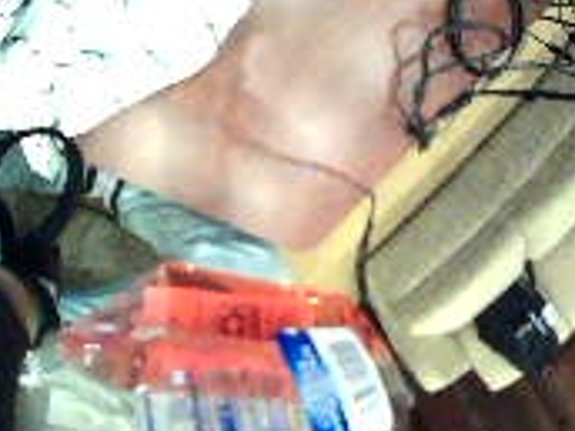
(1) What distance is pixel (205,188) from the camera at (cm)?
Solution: 34.5 centimetres
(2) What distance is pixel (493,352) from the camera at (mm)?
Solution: 886 millimetres
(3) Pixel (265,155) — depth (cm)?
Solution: 33.6 centimetres
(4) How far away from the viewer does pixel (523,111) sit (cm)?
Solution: 79.7 centimetres
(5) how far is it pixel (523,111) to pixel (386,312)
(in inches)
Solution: 41.5 inches
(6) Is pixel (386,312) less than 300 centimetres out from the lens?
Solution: yes
